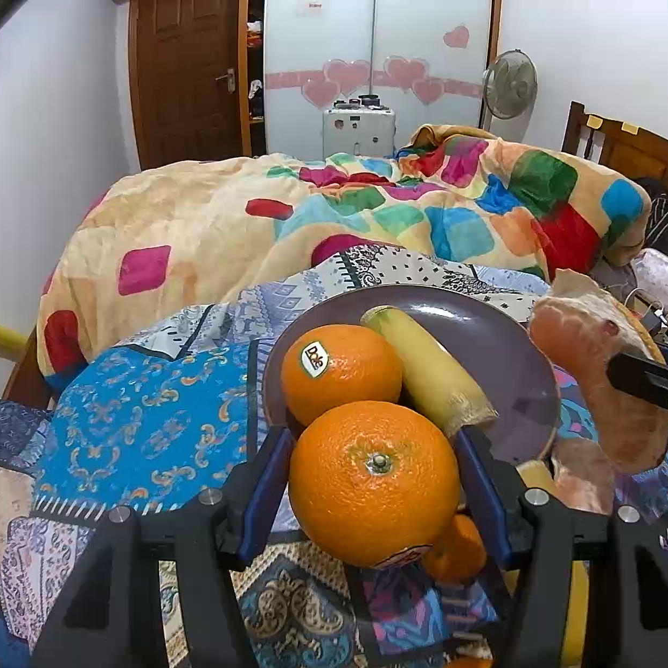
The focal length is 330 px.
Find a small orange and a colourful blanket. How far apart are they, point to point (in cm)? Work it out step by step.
Small orange: pixel (333, 366), depth ≈ 15.9 cm
Colourful blanket: pixel (174, 237), depth ≈ 43.3 cm
Offset in the image plane ≈ 34.8 cm
Depth offset = 43.3 - 15.9 = 27.4 cm
Straight-line distance = √(offset in the image plane² + depth offset²) = √(34.8² + 27.4²) = 44.3 cm
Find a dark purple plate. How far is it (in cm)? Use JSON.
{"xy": [492, 346], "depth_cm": 24.1}
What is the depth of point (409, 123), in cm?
168.4
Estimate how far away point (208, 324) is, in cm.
36.0
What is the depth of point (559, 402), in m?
0.185
